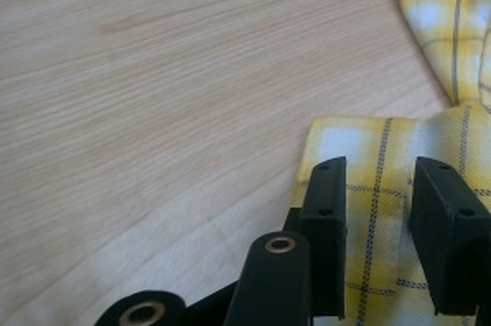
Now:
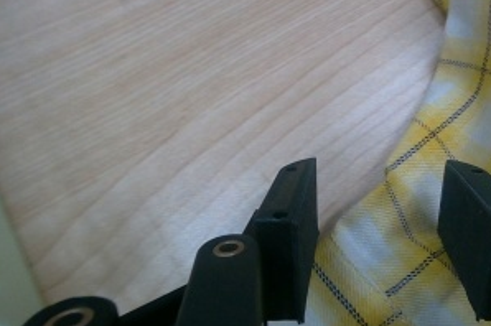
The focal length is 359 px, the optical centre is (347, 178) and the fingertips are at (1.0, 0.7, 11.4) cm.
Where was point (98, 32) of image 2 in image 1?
[78, 88]
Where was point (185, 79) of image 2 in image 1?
[167, 152]
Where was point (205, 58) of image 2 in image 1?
[192, 130]
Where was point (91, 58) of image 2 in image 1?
[66, 117]
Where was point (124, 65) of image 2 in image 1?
[102, 129]
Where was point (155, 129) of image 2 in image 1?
[126, 207]
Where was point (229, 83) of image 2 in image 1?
[216, 160]
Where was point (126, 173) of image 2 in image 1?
[83, 259]
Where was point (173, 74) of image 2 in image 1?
[155, 145]
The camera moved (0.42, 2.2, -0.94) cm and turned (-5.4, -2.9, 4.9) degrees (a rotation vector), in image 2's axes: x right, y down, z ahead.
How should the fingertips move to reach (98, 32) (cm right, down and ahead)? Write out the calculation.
Match in image 1: (78, 88)
Lens distortion: small
With the camera's turn undone = (78, 88) rotated by (5.4, 2.9, -4.9) degrees = (91, 78)
Disparity in y = 78 - 32 = 46 px
Pixels from centre = 78 - 178 = -100 px
Depth = (focal length * move down - pixels from centre * move ahead) / disparity = (359 * 2.2 - (-100) * (-0.94)) / 46 = (789.8 - 94) / 46 = 695.8 / 46 = 15.1 cm
Right of the camera = (x - centre x) * depth / focal length = (98 - 347) * 15.1 / 359 = -10.5 cm
Down from the camera = (y - centre y) * depth / focal length = (32 - 178) * 15.1 / 359 = -6.1 cm
From the fingertips = (right, down, depth) - fingertips = (-10.5, -6.1, 15.1) - (1.0, 0.7, 11.4) = (-11.5, -6.8, 3.7) cm
If I closed now, would that point be between the fingertips? no
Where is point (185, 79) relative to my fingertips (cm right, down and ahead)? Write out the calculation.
Match in image 1: (167, 152)
Lens distortion: small
With the camera's turn undone = (167, 152) rotated by (5.4, 2.9, -4.9) degrees = (185, 133)
Disparity in y = 133 - 79 = 54 px
Pixels from centre = 133 - 178 = -45 px
Depth = (focal length * move down - pixels from centre * move ahead) / disparity = (359 * 2.2 - (-45) * (-0.94)) / 54 = (789.8 - 42.3) / 54 = 747.5 / 54 = 13.8 cm
Right of the camera = (x - centre x) * depth / focal length = (185 - 347) * 13.8 / 359 = -6.2 cm
Down from the camera = (y - centre y) * depth / focal length = (79 - 178) * 13.8 / 359 = -3.8 cm
From the fingertips = (right, down, depth) - fingertips = (-6.2, -3.8, 13.8) - (1.0, 0.7, 11.4) = (-7.2, -4.5, 2.4) cm
If I closed now, would that point be between the fingertips? no
